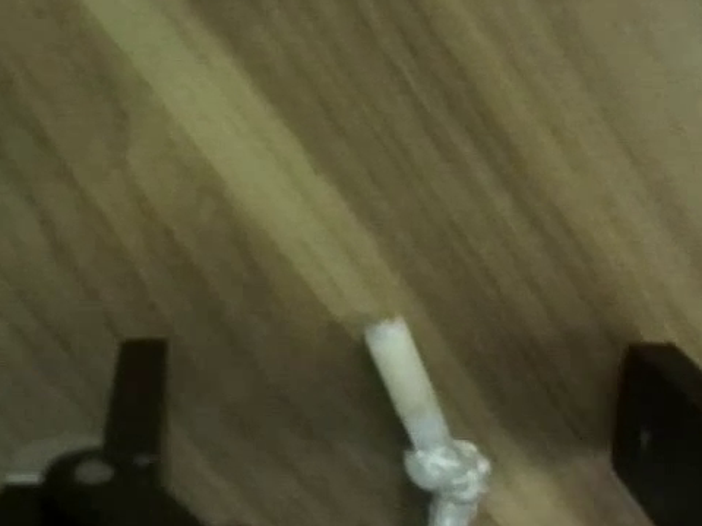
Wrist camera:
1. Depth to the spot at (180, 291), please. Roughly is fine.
Approx. 17 cm
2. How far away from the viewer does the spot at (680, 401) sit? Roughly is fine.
Approx. 15 cm
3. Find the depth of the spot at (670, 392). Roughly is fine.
Approx. 15 cm
